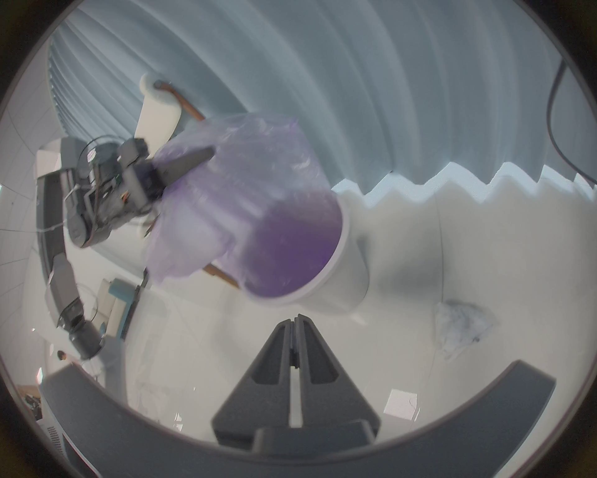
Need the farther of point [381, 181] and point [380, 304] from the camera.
Point [381, 181].

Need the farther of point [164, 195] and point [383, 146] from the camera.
Point [383, 146].

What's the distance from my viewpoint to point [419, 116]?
23.4 cm.

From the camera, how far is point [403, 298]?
30.3 cm.

